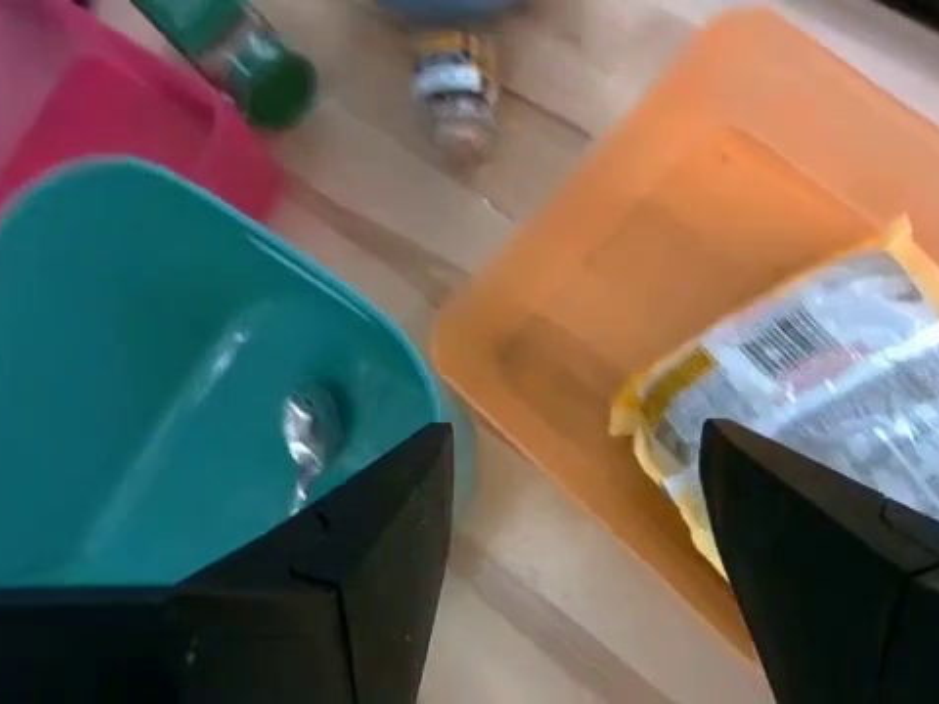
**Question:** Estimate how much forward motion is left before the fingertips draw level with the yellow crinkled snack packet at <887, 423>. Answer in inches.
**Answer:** Looks like 3.9in.

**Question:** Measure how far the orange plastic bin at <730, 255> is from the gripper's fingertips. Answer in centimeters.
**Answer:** 21.1cm.

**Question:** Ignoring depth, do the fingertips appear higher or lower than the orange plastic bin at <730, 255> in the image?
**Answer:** The fingertips are lower in the image.

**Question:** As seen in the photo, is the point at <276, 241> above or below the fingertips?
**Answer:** In the photo, the point at <276, 241> is above the fingertips.

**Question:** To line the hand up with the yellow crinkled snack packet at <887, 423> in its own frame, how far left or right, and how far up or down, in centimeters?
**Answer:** Move the gripper 11.0cm to the right and 4.4cm down.

